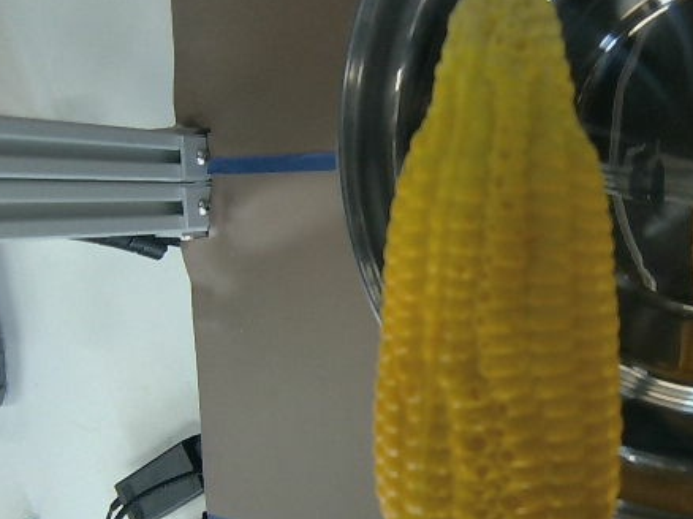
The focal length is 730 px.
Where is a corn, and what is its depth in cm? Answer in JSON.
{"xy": [499, 366], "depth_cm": 12.5}
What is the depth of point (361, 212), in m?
0.269
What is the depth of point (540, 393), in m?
0.125
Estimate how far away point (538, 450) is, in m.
0.125
